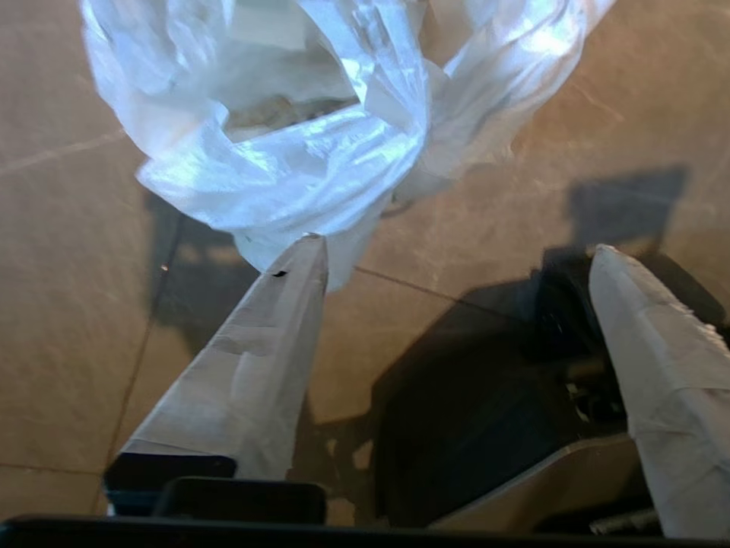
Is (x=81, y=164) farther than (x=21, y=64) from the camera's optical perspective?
Yes

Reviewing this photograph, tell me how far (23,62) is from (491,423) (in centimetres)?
45.6

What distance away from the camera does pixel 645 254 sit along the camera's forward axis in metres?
0.57

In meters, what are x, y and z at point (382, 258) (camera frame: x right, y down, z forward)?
(0.019, -0.016, 0.520)

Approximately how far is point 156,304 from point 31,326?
0.12 metres

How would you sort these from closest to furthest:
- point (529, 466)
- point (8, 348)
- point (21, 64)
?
point (529, 466), point (21, 64), point (8, 348)

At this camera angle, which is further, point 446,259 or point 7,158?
point 446,259

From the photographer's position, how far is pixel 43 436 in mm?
597

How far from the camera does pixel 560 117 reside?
0.46 metres

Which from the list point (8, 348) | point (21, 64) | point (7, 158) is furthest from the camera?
point (8, 348)

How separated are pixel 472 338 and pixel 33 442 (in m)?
0.53

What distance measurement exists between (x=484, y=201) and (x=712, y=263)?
33.6cm

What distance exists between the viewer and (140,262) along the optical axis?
1.615 feet

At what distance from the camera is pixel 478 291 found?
0.56 meters

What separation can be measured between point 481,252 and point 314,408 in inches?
11.42

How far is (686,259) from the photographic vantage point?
575mm

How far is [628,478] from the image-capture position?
0.37 meters

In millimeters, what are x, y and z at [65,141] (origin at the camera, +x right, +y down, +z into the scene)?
(-244, -108, 426)

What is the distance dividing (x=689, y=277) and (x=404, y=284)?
0.37 m

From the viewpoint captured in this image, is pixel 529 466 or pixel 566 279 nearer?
pixel 529 466

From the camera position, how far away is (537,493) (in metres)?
0.36

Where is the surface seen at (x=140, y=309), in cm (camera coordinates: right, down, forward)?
(-22.6, 3.6, 51.9)

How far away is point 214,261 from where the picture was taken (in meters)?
0.50
